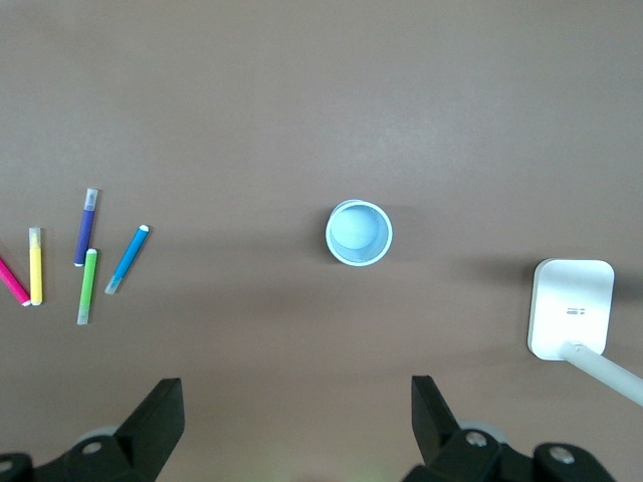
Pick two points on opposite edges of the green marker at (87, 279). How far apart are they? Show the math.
Actual span ~ 13.6 cm
Edge pixels: (81, 325), (92, 248)
Span in the image = sqrt((92 - 81)**2 + (325 - 248)**2) = 78 px
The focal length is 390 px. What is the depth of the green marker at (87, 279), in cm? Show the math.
Depth = focal length * actual span / span in the image = 390 * 13.6 / 78 = 68.0 cm
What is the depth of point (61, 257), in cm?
65.0
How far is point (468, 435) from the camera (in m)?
0.11
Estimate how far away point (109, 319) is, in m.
0.66
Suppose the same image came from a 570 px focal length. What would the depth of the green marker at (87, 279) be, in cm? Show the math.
Depth = focal length * actual span / span in the image = 570 * 13.6 / 78 = 99.4 cm
